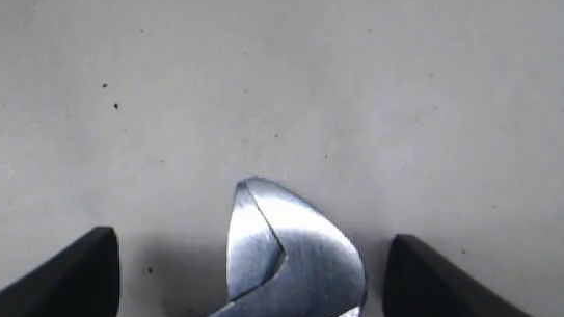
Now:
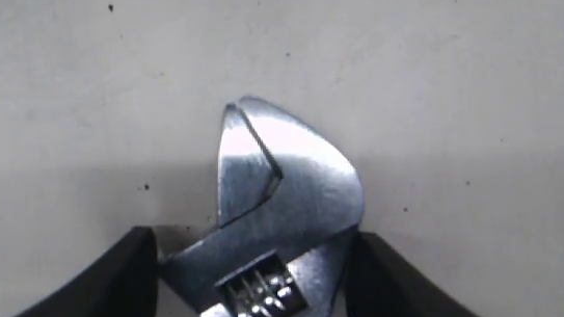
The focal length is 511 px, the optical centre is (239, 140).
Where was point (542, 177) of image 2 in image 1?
[541, 241]
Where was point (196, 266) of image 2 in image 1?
out of view
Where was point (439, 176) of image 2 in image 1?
[435, 245]
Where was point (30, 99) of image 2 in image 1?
[45, 192]
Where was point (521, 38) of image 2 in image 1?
[501, 106]
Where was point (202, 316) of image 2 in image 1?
out of view
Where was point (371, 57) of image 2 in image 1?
[356, 133]
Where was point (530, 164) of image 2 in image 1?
[526, 229]
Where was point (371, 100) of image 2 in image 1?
[360, 173]
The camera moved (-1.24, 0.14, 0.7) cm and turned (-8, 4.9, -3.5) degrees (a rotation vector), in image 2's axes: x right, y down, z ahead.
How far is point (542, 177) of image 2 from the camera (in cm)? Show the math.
Same point in image 1: (541, 241)
Lens distortion: small
Without the rotation = (541, 241) rotated by (8, -4.9, 3.5) degrees = (476, 181)
Disparity in x = 476 − 542 = -66 px
Pixels from centre = 476 − 239 = 237 px
Depth = (focal length × move right − pixels from centre × move ahead) / disparity = (511 × (-1.24) − 237 × 0.7) / (-66) = (-633.64 − 165.9) / (-66) = -799.54 / (-66) = 12.1 cm
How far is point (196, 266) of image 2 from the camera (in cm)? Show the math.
Same point in image 1: out of view, so can't triangulate
Estimated depth ≈ 11.2 cm
